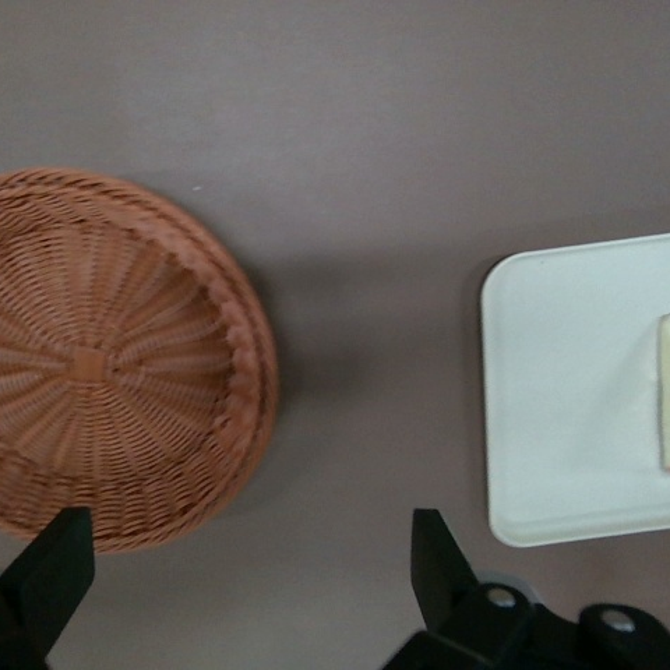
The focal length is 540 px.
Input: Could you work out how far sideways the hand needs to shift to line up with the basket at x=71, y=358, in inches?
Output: left by 6.5 inches
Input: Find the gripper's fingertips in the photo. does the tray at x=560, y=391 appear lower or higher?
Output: higher
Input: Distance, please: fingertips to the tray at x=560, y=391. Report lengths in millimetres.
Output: 373 millimetres
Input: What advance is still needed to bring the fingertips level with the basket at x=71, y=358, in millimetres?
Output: 269 millimetres
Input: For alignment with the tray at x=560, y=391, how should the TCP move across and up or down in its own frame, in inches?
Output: right by 9.3 inches; down by 1.5 inches
